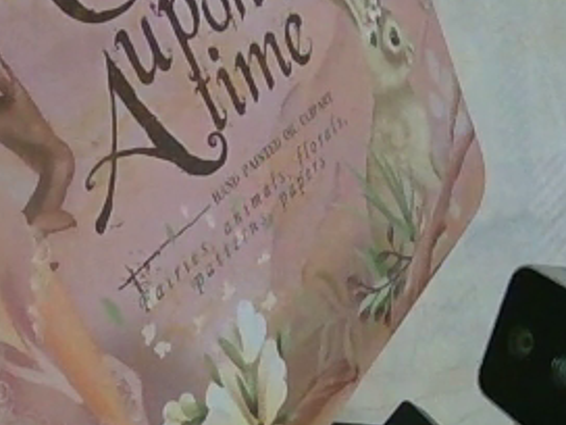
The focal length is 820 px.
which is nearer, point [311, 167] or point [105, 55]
Point [105, 55] is in front.
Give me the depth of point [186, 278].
About 14.1 cm from the camera.
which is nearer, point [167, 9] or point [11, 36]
Point [11, 36].
